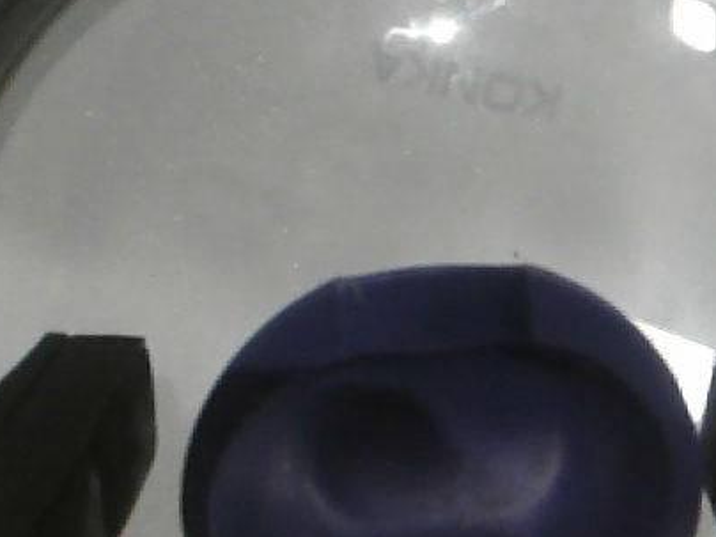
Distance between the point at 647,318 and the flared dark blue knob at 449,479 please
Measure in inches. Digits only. 2.8
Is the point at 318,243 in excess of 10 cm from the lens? Yes.
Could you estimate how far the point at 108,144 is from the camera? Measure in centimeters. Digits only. 15.2
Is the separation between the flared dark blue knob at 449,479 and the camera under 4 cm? No.
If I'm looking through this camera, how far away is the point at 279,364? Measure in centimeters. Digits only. 10.0
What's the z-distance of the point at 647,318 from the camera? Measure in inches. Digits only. 6.4
